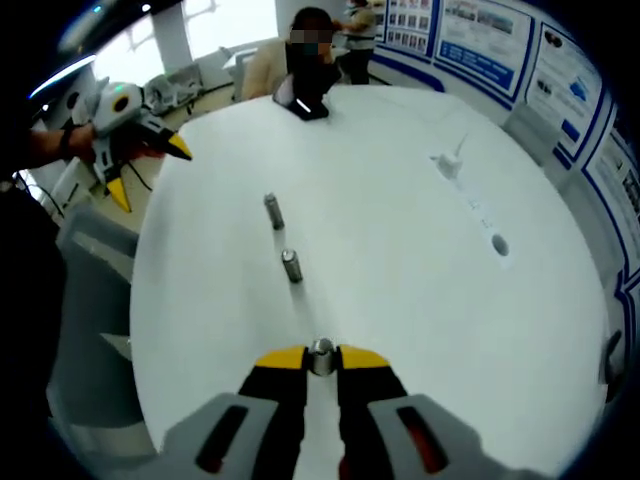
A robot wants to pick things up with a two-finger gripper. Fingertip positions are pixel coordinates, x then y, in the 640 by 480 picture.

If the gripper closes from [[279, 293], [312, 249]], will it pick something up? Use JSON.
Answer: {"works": true}

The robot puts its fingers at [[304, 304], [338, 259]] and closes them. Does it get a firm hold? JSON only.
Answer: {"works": false, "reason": "misses"}

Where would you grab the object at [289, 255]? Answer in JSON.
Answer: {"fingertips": [[276, 274], [309, 262]]}

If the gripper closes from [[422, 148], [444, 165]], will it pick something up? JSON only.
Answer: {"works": false, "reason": "finger_hits_object"}

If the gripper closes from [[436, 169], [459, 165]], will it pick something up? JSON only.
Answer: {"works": true}

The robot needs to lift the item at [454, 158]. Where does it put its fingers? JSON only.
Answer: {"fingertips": [[433, 158], [462, 175]]}

